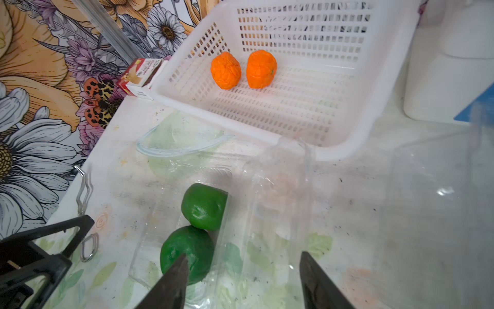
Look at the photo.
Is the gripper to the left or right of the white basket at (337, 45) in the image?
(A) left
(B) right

(A)

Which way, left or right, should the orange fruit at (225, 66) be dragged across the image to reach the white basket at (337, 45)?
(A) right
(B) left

(A)

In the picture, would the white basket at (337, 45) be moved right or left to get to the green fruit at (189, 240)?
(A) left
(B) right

(A)

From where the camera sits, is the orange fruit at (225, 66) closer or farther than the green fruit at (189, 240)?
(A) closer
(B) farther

(B)

